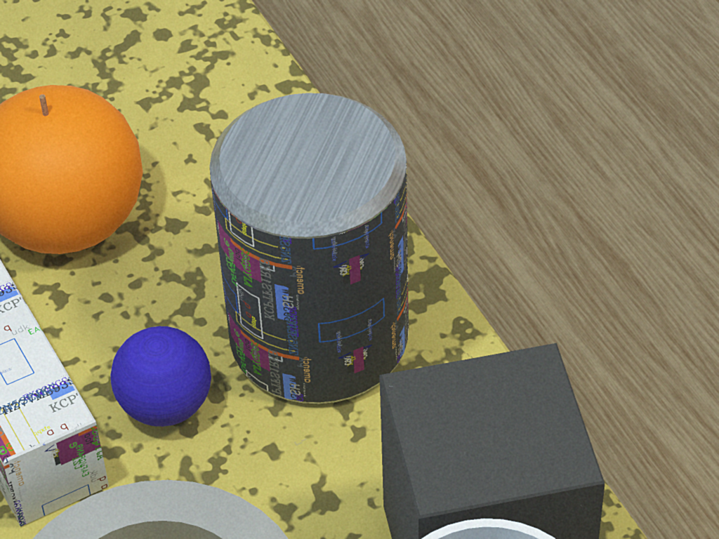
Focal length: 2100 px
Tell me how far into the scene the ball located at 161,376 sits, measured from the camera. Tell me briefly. 81.6 cm.
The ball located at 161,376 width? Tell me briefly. Maybe 3.9 cm.
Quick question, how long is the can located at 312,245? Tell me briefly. Probably 12.6 cm.
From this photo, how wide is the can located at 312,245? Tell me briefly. 7.2 cm or so.
